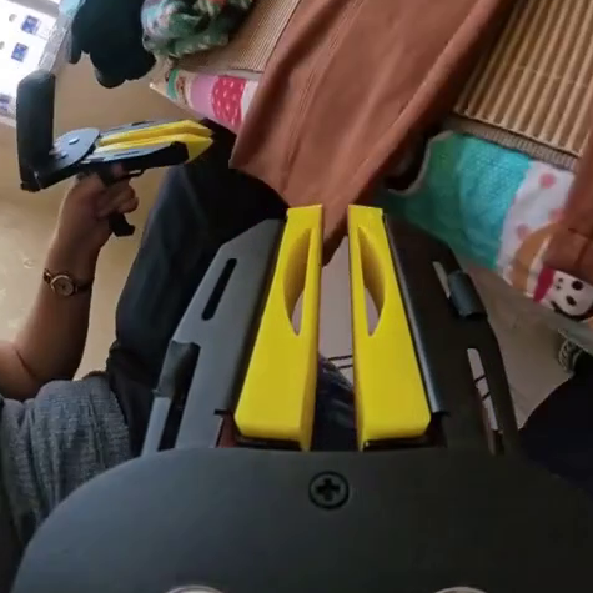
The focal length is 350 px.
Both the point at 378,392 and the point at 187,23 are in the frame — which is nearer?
the point at 378,392

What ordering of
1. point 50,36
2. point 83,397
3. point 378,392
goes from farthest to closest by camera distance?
point 50,36
point 83,397
point 378,392

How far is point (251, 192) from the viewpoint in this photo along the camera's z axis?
1.469ft

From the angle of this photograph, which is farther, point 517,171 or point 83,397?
point 83,397

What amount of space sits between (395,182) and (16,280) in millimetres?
1094

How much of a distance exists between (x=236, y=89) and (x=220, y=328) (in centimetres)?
37.3

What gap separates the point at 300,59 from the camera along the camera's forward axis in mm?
255

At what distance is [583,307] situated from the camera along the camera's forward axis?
0.453 ft

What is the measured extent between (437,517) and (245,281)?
0.068 m

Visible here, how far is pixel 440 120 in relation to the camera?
0.577 ft

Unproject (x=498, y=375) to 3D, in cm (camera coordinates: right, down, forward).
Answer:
(4.3, 1.9, 6.9)

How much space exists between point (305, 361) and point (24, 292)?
1086 mm

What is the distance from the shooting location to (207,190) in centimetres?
43.4

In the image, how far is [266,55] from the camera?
0.315m

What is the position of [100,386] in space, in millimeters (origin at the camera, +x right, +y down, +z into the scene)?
(-205, 102, 340)

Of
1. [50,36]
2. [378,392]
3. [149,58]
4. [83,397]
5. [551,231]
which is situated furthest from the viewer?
[50,36]

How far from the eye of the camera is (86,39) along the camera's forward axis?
461 mm

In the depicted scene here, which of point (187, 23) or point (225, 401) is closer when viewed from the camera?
point (225, 401)

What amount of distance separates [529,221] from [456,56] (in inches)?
3.98

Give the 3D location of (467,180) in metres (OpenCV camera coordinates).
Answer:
(0.095, -0.061, 0.171)

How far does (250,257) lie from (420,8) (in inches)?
8.66

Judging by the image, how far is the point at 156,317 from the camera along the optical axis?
1.335 ft

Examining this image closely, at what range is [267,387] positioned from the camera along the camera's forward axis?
7.2 cm
